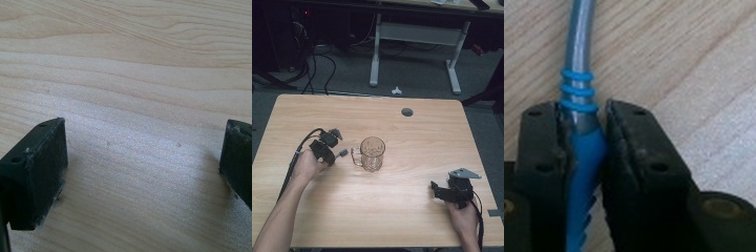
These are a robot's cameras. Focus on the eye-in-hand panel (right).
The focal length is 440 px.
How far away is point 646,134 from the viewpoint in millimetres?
82

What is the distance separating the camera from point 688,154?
0.116 m

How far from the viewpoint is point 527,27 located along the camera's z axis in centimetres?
10.4

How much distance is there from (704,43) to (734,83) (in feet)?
0.041

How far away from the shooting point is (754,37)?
11.5 centimetres

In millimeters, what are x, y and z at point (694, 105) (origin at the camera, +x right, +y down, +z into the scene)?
(15, -5, 114)

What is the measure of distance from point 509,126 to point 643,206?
48 mm

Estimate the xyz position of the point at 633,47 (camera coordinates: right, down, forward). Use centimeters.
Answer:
(0.1, -1.9, 11.0)

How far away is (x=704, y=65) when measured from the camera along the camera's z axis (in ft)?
0.372

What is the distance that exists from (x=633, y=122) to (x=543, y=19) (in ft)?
0.127

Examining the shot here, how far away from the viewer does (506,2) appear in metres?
0.102

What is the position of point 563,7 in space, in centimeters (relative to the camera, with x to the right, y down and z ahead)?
(-1.6, -2.9, 10.5)

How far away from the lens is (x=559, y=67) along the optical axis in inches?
4.20

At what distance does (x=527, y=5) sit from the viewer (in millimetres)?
103

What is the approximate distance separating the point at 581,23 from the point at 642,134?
0.99 inches

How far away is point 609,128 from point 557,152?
0.051ft

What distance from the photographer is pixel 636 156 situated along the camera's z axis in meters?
0.076
